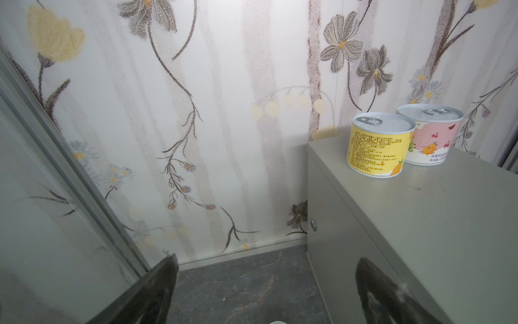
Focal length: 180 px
1. How far in front of the tool tip does the pink can near [438, 119] sit along the approach axis, ignoring sideways offset in m?
Approx. 0.172 m.
2. Gripper vs the yellow pineapple can near [382, 132] in the camera picture: move up or move down to point straight at it?
Shift up.
3. pointing at the pink can near [438, 119]: required horizontal and vertical move
(Unit: m)
0.232 m right and 0.025 m up to line up with the pink can near [438, 119].
4. To grab the yellow pineapple can near [382, 132], do I steer left or right?
My answer: right.
5. Would the hand remain short of the yellow pineapple can near [382, 132] following a 0.3 m forward move along its axis?
no
